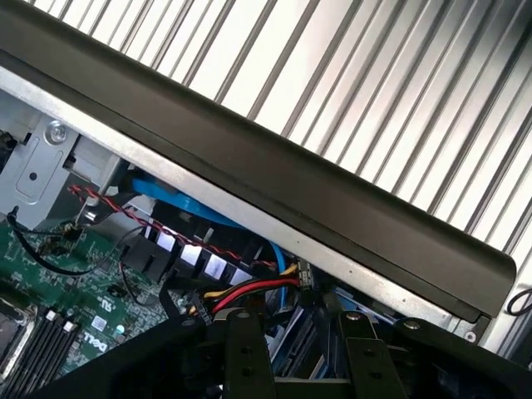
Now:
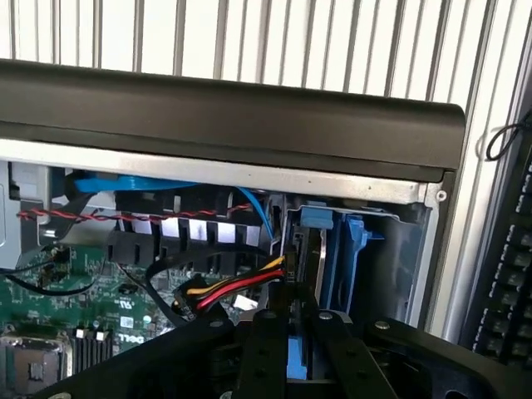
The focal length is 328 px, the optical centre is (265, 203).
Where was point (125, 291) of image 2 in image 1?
[114, 292]
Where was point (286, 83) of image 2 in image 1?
[343, 166]
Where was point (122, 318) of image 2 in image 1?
[96, 318]
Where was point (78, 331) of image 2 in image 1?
[50, 312]
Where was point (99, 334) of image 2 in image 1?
[68, 324]
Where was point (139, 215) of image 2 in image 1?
[168, 230]
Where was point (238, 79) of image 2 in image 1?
[302, 145]
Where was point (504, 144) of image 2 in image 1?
[527, 304]
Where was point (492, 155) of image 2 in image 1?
[512, 310]
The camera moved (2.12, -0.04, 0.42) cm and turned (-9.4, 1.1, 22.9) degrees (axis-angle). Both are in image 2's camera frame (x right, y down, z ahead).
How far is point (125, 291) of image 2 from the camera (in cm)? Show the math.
In image 1: (114, 292)
Lens distortion: small
Without the rotation = (114, 292) rotated by (9.4, -1.1, -22.9) degrees = (148, 288)
Disparity in x = 148 - 125 = 23 px
Pixels from centre = 148 - 265 = -117 px
Depth = (focal length * move right - pixels from centre * move ahead) / disparity = (328 * 2.12 - (-117) * 0.42) / 23 = (695.36 - (-49.14)) / 23 = 744.5 / 23 = 32.4 cm
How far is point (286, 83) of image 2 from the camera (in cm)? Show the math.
In image 1: (343, 166)
Lens distortion: small
Without the rotation = (343, 166) rotated by (9.4, -1.1, -22.9) degrees = (307, 84)
Disparity in x = 307 - 286 = 21 px
Pixels from centre = 307 - 265 = 42 px
Depth = (focal length * move right - pixels from centre * move ahead) / disparity = (328 * 2.12 - 42 * 0.42) / 21 = (695.36 - 17.64) / 21 = 677.72 / 21 = 32.3 cm
